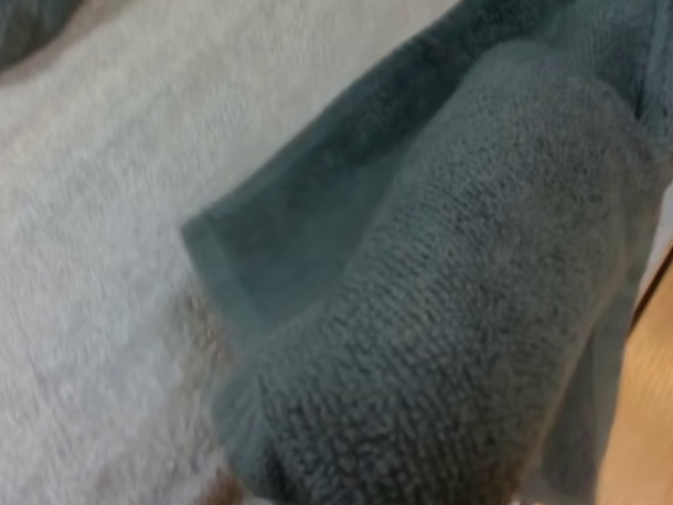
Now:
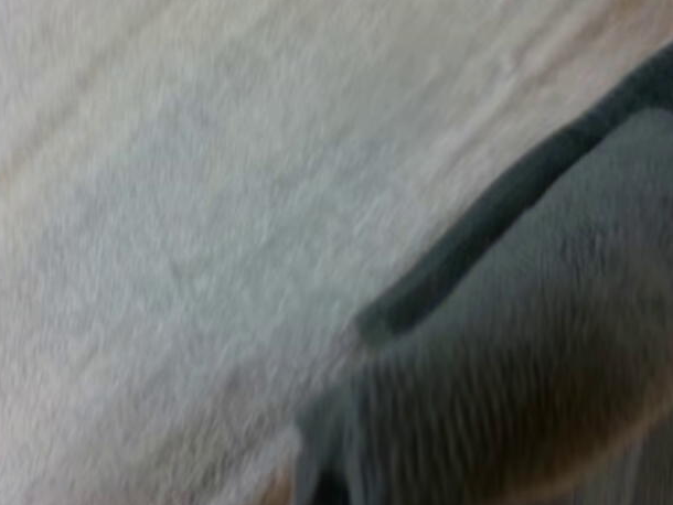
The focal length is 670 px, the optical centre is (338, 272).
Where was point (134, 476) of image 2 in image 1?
out of view
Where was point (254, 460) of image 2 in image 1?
out of view
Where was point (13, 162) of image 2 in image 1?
out of view
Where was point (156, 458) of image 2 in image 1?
out of view
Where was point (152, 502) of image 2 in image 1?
out of view
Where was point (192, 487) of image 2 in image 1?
out of view
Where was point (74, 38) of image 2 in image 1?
out of view
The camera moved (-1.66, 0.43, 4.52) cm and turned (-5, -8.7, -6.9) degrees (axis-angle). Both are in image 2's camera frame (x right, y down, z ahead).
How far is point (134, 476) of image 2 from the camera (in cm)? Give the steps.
Same point in image 1: out of view, so can't triangulate
Depth ≈ 32.5 cm
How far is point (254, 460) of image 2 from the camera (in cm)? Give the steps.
Same point in image 1: out of view, so can't triangulate
Depth ≈ 32.7 cm
